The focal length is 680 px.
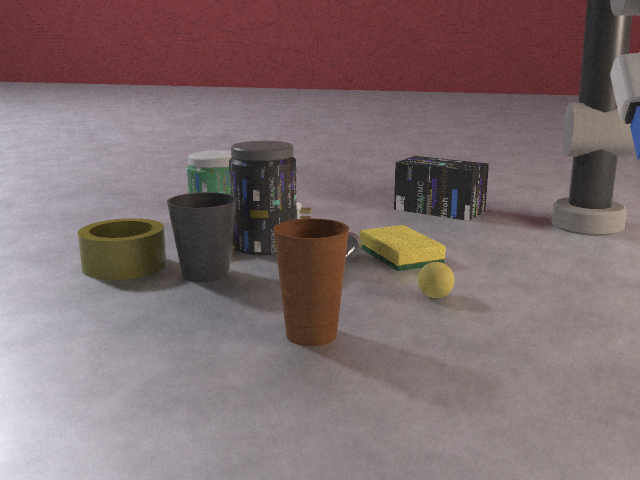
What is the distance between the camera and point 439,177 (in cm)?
106.1

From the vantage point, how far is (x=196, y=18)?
367.9 cm

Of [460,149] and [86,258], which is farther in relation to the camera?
[460,149]

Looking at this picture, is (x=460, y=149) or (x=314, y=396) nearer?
(x=314, y=396)

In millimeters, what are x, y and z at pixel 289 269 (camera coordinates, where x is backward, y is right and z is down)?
(-607, -27, 26)

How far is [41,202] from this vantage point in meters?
1.172

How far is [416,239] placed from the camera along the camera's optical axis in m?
0.873

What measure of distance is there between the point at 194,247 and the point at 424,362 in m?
0.311

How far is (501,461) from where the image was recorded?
460 millimetres

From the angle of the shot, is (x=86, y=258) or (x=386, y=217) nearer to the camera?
(x=86, y=258)

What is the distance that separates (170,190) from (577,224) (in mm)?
712

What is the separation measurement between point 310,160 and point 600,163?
0.734 m

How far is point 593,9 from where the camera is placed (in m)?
0.935

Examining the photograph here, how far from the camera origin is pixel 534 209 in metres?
1.121

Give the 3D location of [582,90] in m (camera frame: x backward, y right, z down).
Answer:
(-0.964, 0.373, -0.213)

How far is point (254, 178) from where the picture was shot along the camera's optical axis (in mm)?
855

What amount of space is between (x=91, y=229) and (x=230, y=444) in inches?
17.70

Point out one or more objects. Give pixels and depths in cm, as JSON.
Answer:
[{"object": "box", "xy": [441, 187], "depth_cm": 106.3}, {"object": "cup", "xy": [311, 277], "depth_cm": 60.3}]
